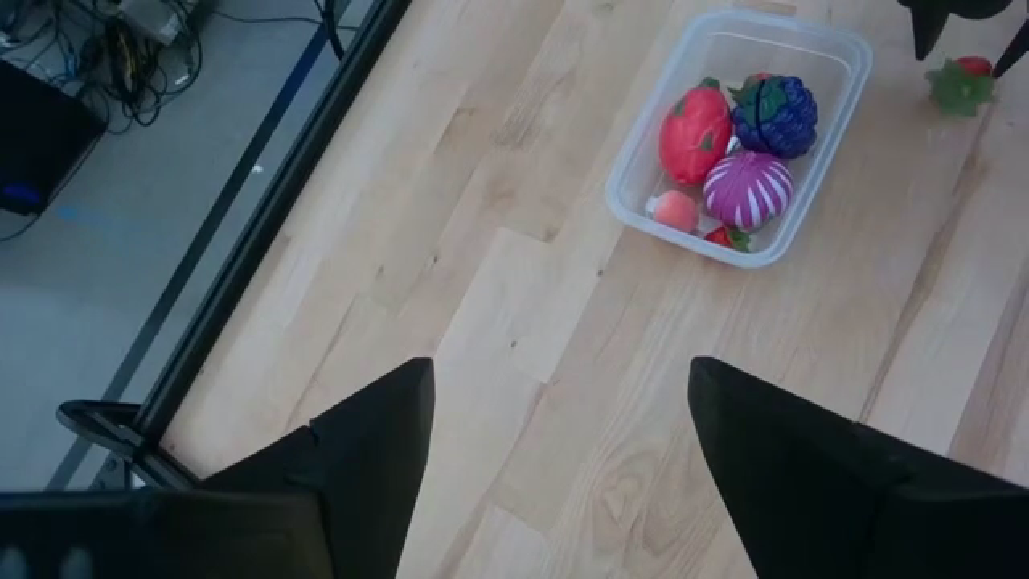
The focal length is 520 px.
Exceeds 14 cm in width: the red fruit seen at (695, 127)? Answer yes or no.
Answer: no
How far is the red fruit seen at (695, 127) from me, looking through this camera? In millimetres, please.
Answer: ~347 mm
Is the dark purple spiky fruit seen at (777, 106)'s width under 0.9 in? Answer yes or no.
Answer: no
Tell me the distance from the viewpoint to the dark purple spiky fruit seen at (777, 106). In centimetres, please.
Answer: ~32.6 cm
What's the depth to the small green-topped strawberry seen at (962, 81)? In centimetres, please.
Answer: ~33.3 cm
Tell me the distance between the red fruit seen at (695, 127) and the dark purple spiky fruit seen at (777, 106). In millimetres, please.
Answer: ~50 mm
